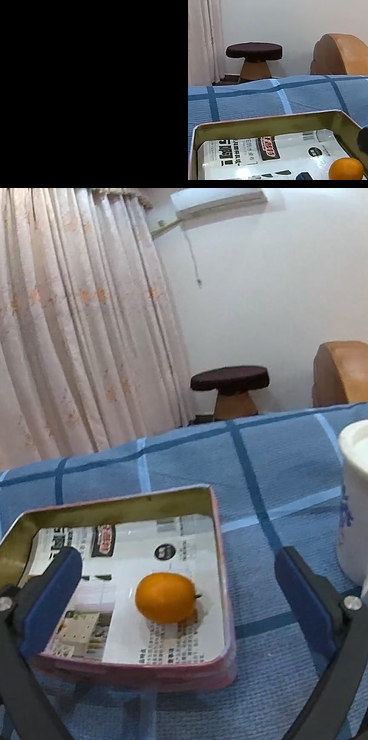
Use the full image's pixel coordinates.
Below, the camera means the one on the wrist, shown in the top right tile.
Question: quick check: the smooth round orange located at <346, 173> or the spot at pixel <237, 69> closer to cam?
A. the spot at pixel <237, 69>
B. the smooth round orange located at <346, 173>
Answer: B. the smooth round orange located at <346, 173>

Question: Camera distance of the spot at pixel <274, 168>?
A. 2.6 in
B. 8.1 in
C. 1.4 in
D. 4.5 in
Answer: B. 8.1 in

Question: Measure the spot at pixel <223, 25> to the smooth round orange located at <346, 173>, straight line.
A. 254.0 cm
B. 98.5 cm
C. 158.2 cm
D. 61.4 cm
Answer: A. 254.0 cm

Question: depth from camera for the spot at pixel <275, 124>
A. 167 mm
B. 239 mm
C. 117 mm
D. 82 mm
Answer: B. 239 mm

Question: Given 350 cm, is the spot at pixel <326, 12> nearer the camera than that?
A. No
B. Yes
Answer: B. Yes

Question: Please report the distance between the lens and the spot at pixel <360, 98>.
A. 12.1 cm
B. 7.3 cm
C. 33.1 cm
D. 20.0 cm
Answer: C. 33.1 cm

